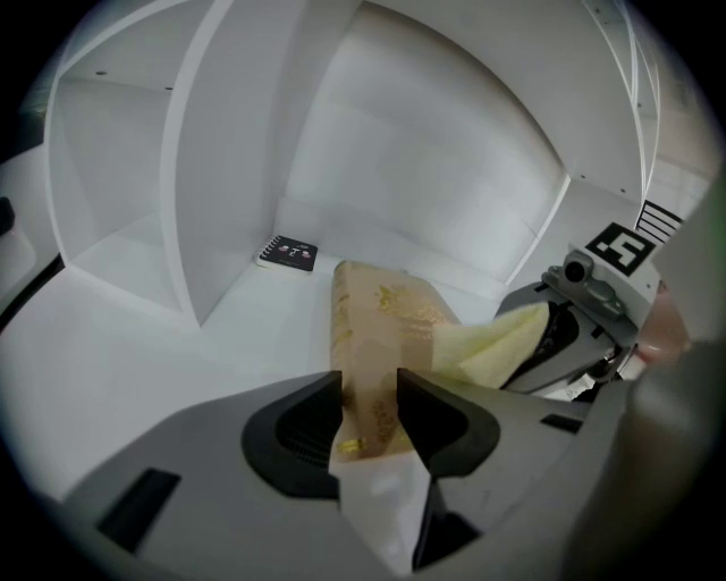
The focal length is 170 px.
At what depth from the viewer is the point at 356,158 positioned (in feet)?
0.898

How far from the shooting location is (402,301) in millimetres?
204

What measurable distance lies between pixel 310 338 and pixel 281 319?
3.8cm

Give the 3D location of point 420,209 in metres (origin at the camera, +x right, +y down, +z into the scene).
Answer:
(0.119, -0.171, 0.342)

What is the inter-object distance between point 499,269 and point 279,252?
610 mm

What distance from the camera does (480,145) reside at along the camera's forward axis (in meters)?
0.265

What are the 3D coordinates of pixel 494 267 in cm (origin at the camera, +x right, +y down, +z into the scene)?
(40.3, -6.6, 46.1)

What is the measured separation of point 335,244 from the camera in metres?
0.335

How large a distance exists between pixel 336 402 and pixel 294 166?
364 mm

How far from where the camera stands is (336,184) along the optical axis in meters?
0.296

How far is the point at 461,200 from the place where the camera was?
1.108 feet

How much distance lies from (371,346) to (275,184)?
0.875 ft

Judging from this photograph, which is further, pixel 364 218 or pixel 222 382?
pixel 364 218

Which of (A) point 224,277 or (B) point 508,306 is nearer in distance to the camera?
(B) point 508,306

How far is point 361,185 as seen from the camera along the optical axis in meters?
0.304

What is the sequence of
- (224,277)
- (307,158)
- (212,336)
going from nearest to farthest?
(212,336) < (224,277) < (307,158)

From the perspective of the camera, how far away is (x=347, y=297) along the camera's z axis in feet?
0.580
